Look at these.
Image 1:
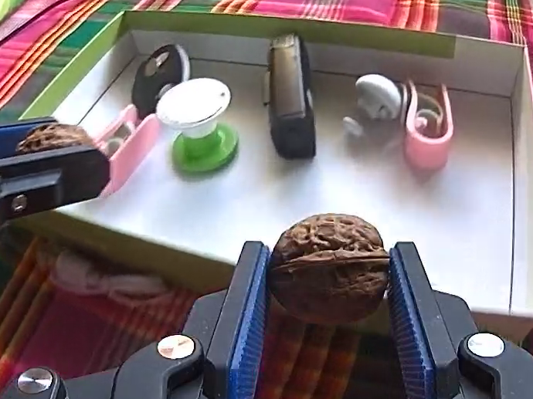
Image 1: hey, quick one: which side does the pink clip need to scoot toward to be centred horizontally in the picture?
left
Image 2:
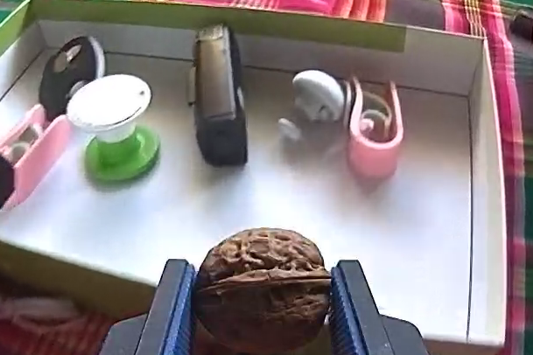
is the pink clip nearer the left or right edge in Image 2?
right
